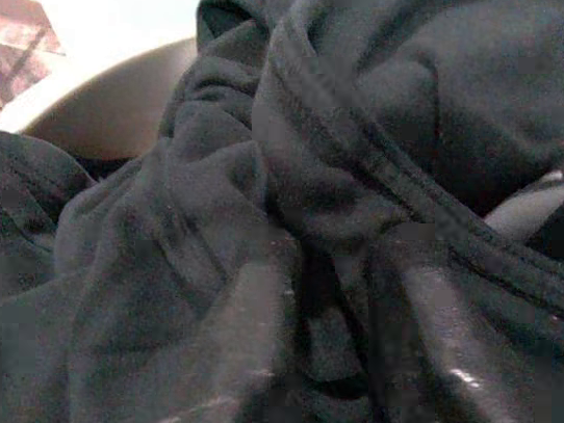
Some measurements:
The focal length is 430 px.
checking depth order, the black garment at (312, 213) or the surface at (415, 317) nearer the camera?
Pretty sure it's the surface at (415, 317).
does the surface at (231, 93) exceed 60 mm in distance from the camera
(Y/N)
Y
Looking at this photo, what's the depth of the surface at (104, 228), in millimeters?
Its depth is about 121 mm.
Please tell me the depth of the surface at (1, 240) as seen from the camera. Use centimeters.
Depth: 15 cm.
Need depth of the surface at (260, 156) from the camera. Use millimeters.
Looks like 104 mm.
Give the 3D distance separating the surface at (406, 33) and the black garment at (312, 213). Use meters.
0.05 m
